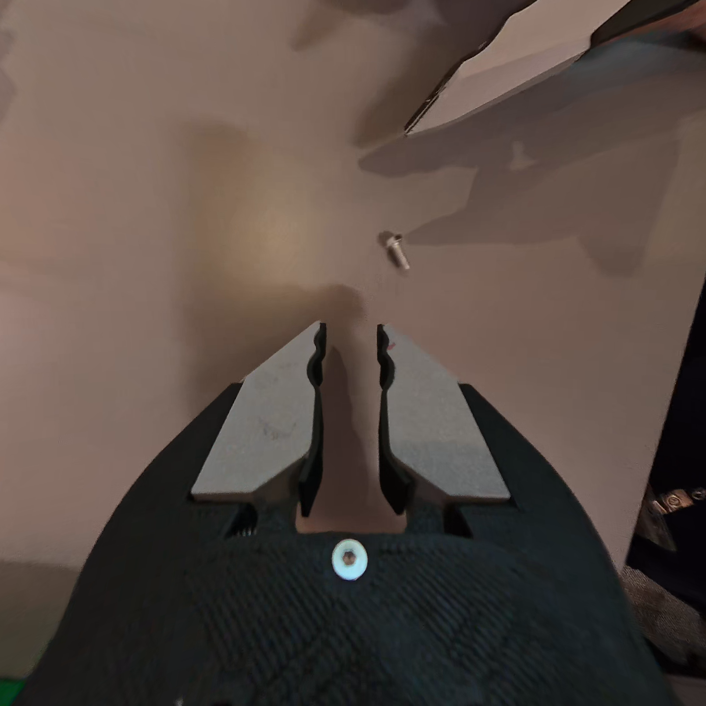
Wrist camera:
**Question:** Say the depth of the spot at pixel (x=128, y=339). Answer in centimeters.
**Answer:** Approximately 17.3 centimeters.

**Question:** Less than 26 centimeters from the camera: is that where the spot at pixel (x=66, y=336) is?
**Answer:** Yes.

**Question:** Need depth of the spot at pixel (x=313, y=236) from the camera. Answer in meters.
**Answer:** Approximately 0.182 meters.

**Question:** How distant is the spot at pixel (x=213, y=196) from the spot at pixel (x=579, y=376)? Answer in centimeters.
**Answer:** Approximately 25.4 centimeters.

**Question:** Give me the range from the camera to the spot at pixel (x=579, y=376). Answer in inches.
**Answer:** Approximately 7.4 inches.

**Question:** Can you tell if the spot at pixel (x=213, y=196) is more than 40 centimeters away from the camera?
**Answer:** No.

